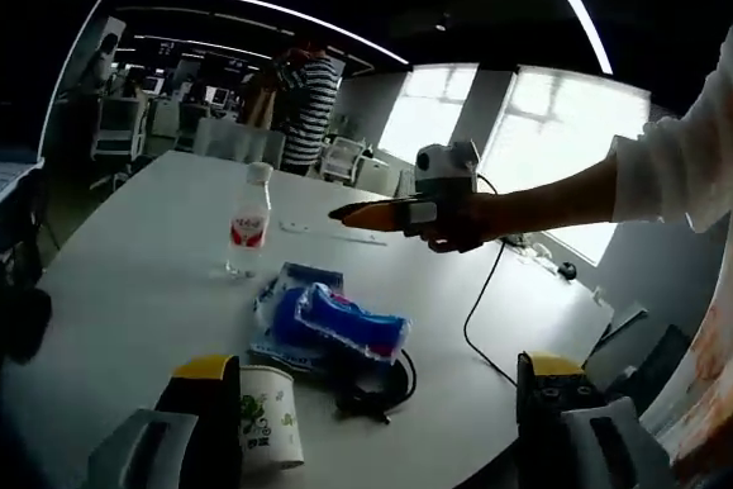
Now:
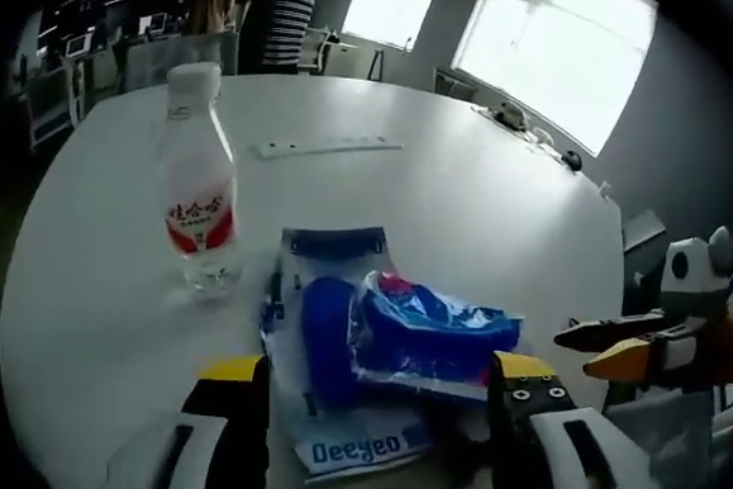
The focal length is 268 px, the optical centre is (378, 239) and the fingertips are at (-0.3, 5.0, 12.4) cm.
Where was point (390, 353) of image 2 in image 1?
[318, 317]
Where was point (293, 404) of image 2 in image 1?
[260, 330]
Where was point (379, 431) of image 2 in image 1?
[298, 354]
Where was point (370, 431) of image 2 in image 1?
[293, 352]
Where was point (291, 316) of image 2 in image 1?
[275, 299]
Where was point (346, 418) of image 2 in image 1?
[283, 344]
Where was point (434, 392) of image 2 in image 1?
[335, 339]
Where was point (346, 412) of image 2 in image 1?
[285, 343]
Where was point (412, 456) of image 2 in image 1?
[310, 371]
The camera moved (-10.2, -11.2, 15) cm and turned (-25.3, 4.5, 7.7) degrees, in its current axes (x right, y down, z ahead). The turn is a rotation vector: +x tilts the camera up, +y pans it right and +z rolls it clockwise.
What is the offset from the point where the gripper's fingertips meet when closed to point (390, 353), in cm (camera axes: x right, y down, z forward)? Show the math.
Same point in image 1: (318, 317)
Lens distortion: small
With the camera's turn undone = (318, 317) rotated by (25.3, -4.5, -7.7) degrees = (301, 206)
Shift in y = 206 - 353 = -147 px
Pixels from centre = 206 - 239 = -33 px
Depth = (focal length * move down - pixels from centre * move ahead) / shift = (268 * (-11.2) - (-33) * 15) / (-147) = (-3001.6 - (-495)) / (-147) = -2506.6 / (-147) = 17.1 cm
Right of the camera ~ 0.8 cm
Down from the camera ~ 7.7 cm
From the fingertips = (right, down, depth) - fingertips = (0.8, 7.7, 17.1) - (-0.3, 5.0, 12.4) = (1.1, 2.7, 4.7) cm
Between the fingers? no
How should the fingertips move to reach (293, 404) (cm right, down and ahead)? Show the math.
Same point in image 1: (260, 330)
Lens distortion: significant, but it mostly cancels in the depth
With the camera's turn undone = (260, 330) rotated by (25.3, -4.5, -7.7) degrees = (247, 225)
Shift in y = 225 - 404 = -179 px
Pixels from centre = 225 - 239 = -14 px
Depth = (focal length * move down - pixels from centre * move ahead) / shift = (268 * (-11.2) - (-14) * 15) / (-179) = (-3001.6 - (-210)) / (-179) = -2791.6 / (-179) = 15.6 cm
Right of the camera ~ -6.1 cm
Down from the camera ~ 11.7 cm
From the fingertips = (right, down, depth) - fingertips = (-6.1, 11.7, 15.6) - (-0.3, 5.0, 12.4) = (-5.8, 6.7, 3.2) cm
Between the fingers? no
